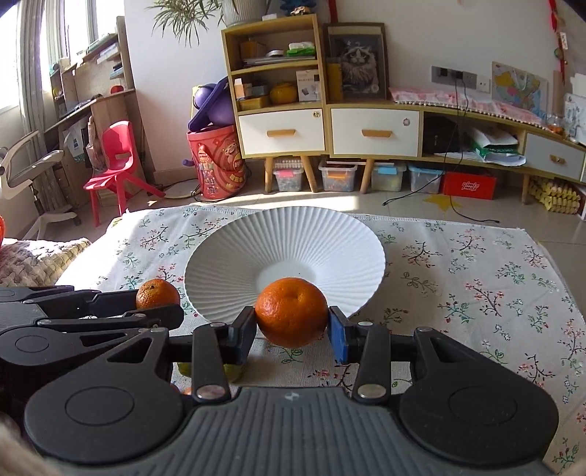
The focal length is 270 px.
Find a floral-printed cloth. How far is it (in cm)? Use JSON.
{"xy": [487, 286], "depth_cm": 26.1}
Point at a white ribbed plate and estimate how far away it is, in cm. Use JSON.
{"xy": [324, 246], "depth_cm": 32.0}
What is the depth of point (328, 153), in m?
1.085
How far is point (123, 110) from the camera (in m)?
1.328
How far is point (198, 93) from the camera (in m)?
1.072
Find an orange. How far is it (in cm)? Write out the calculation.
Position in the image: (292, 308)
Endpoints: (257, 319), (327, 305)
Apparent size = sqrt((327 - 257)^2 + (319 - 305)^2) = 71 px
Real size: about 3.5 cm
Distance = focal length * real size / apparent size = 270 * 3.5 / 71 = 13.3 cm
